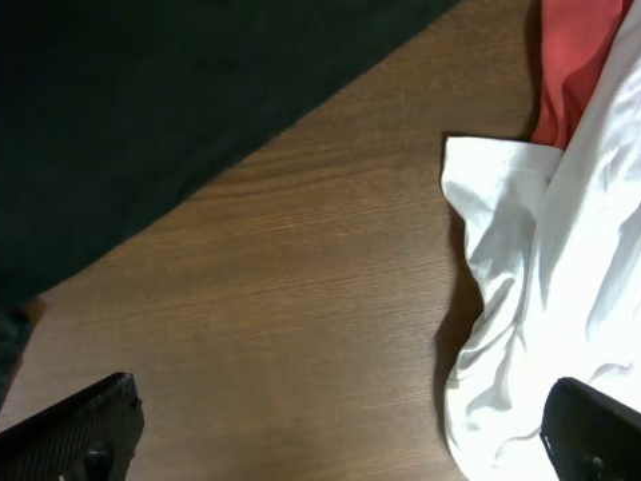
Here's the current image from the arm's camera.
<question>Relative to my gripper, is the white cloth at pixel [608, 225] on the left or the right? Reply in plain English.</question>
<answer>I'd say right.</answer>
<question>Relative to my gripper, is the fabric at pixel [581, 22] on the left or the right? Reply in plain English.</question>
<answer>I'd say right.</answer>
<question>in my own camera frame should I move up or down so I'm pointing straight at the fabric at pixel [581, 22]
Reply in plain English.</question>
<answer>Go up to aim at the fabric at pixel [581, 22].</answer>
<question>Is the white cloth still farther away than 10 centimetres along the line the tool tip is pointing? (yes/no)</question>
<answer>Yes.</answer>
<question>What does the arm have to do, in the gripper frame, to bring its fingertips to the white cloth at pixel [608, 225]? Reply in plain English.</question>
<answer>In the end effector's own frame, reaching the white cloth at pixel [608, 225] takes a move of 18.5 centimetres right, 4.5 centimetres down and 20.8 centimetres forward.</answer>
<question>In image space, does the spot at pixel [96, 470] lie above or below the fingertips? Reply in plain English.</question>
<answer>In the photo, the spot at pixel [96, 470] is below the fingertips.</answer>
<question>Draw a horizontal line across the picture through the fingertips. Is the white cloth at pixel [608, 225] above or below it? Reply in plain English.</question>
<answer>The white cloth at pixel [608, 225] appears above the fingertips in the picture.</answer>
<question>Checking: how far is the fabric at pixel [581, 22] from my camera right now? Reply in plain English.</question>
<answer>I'd say 28.7 centimetres.</answer>
